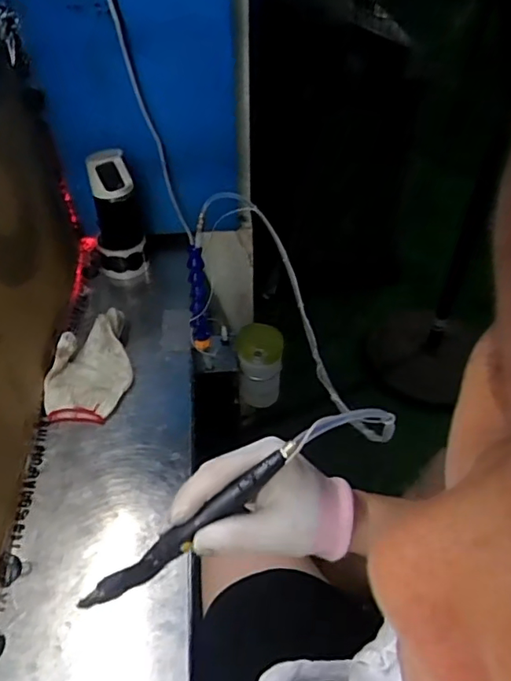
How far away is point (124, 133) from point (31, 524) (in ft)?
1.97

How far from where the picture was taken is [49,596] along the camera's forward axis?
1.836 feet

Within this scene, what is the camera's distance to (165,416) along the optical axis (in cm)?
72.4

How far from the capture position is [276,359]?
864 mm

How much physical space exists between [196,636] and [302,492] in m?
0.29

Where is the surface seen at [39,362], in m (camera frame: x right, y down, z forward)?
(-0.293, 0.029, 0.746)

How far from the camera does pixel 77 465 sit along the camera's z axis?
0.67 m

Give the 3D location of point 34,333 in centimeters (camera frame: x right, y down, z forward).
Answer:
(-29.9, -0.9, 74.3)

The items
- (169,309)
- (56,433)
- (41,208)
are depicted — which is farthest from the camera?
(169,309)

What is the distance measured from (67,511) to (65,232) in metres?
0.47

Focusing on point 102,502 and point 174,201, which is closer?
point 102,502

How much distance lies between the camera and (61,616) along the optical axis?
54.7 cm

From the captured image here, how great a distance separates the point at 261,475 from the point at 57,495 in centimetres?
40.5

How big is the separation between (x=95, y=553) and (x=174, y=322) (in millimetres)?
364

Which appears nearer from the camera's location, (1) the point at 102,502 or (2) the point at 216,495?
(2) the point at 216,495

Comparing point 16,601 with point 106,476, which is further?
point 106,476

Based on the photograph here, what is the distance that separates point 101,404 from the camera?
0.72m

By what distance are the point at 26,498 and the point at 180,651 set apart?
0.25 meters

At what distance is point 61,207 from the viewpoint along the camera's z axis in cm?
90.2

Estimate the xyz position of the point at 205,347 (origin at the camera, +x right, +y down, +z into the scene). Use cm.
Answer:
(-7.5, 1.1, 82.1)

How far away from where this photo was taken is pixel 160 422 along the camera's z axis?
0.72 meters

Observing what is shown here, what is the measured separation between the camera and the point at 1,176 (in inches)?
26.51

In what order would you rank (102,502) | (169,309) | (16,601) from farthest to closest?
(169,309)
(102,502)
(16,601)
